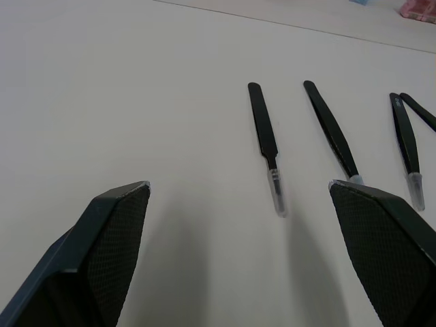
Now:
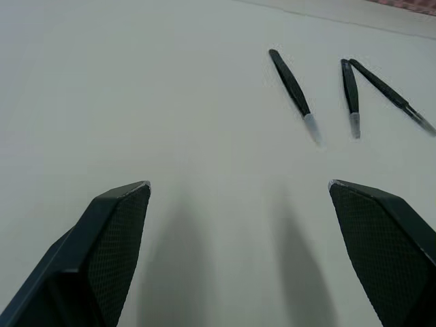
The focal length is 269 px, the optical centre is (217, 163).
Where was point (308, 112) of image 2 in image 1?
[353, 169]
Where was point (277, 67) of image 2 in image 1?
[313, 102]
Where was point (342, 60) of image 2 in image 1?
[391, 95]
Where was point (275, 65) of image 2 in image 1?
[310, 99]
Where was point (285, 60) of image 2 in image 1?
[322, 96]
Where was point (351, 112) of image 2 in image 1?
[410, 170]
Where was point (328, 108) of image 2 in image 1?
[378, 163]
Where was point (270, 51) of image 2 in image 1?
[306, 83]
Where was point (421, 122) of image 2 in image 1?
out of view
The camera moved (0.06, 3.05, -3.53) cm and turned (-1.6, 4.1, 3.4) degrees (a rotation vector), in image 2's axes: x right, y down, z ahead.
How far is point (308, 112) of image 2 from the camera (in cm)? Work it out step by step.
Same point in image 1: (353, 169)
Lens distortion: small
Corrected for the turn = (353, 169) rotated by (1.6, -4.1, -3.4) degrees = (330, 154)
Parallax in y = 154 - 112 = 42 px
Pixels from centre = 154 - 163 = -9 px
Depth = (focal length * move down - pixels from centre * move ahead) / parallax = (269 * 3.05 - (-9) * (-3.53)) / 42 = (820.45 - 31.77) / 42 = 788.68 / 42 = 18.8 cm
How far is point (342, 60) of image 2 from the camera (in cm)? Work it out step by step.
Same point in image 1: (391, 95)
Lens distortion: small
Corrected for the turn = (391, 95) rotated by (1.6, -4.1, -3.4) degrees = (362, 81)
Parallax in y = 81 - 60 = 21 px
Pixels from centre = 81 - 163 = -82 px
Depth = (focal length * move down - pixels from centre * move ahead) / parallax = (269 * 3.05 - (-82) * (-3.53)) / 21 = (820.45 - 289.46) / 21 = 530.99 / 21 = 25.3 cm
